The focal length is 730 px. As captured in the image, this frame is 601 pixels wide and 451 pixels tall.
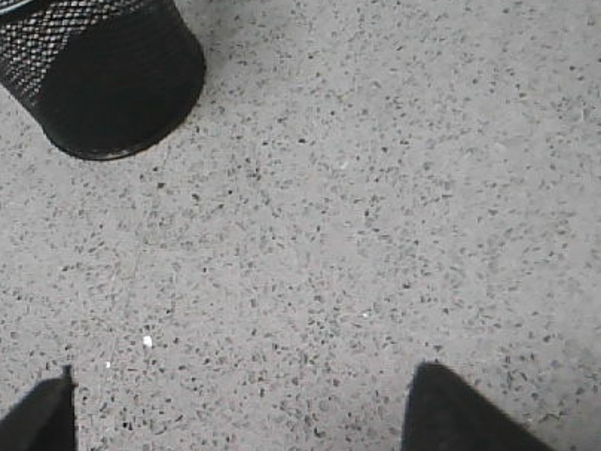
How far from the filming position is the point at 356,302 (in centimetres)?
26.5

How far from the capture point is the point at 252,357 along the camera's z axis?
0.863 feet

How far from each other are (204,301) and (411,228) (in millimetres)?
82

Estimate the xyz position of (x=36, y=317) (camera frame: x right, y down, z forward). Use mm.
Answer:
(-107, 37, 289)

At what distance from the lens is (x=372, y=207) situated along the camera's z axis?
11.03 inches

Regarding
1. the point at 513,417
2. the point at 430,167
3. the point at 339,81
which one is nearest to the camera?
the point at 513,417

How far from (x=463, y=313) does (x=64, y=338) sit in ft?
0.497

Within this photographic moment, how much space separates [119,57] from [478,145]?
14.0 centimetres

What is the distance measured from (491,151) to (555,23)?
6.3 centimetres

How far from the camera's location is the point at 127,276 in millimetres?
289

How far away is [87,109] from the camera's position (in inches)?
11.31

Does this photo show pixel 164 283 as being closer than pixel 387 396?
No

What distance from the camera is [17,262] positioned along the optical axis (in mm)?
302

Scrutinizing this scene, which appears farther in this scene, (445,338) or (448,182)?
(448,182)

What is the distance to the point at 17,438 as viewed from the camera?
0.292ft

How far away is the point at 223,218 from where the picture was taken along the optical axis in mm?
291

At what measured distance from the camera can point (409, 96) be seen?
29.9 cm

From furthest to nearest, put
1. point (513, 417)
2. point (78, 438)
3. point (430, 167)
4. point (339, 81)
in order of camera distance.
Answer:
point (339, 81) → point (430, 167) → point (78, 438) → point (513, 417)

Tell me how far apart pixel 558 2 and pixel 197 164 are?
0.524 feet

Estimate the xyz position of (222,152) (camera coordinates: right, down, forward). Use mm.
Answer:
(-33, -31, 306)

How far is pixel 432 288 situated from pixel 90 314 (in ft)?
0.434

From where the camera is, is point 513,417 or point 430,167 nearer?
point 513,417

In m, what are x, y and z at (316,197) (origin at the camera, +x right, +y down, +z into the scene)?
(0.006, -0.011, 0.287)
